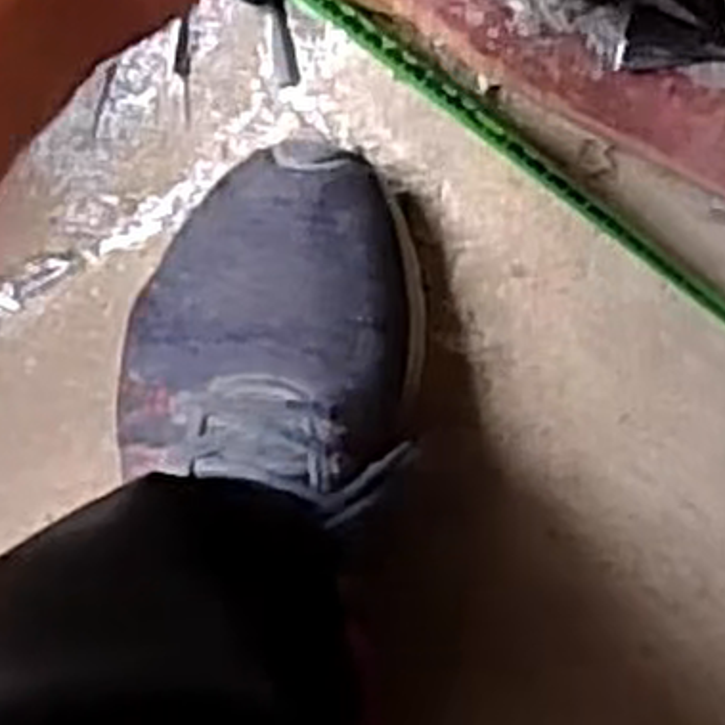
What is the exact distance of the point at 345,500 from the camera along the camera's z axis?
52.3 centimetres

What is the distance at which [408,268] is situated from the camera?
0.575m

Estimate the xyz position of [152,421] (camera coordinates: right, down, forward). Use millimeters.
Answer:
(-77, 21, 566)

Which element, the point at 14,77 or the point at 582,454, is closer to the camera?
the point at 14,77

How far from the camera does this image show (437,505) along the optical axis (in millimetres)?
611

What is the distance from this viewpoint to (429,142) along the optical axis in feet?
1.888

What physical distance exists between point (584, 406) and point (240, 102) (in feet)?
0.609

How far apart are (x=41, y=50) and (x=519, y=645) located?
36.1cm

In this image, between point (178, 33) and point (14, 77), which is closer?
point (14, 77)

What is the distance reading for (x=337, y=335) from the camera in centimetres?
54.9

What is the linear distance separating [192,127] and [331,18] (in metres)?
0.075

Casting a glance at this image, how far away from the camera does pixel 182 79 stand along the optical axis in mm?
583

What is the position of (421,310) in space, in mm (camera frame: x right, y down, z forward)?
(24, -21, 583)

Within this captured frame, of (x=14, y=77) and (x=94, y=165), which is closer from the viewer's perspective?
(x=14, y=77)

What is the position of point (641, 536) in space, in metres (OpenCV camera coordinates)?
(0.116, 0.072, 0.610)

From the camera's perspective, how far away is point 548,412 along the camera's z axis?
0.598m

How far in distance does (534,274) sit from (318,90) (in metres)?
0.113

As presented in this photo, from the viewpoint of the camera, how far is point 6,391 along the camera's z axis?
2.045ft

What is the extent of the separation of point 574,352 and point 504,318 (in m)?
0.032

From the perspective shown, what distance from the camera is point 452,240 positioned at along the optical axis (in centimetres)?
58.5

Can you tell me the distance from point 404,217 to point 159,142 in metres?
0.102
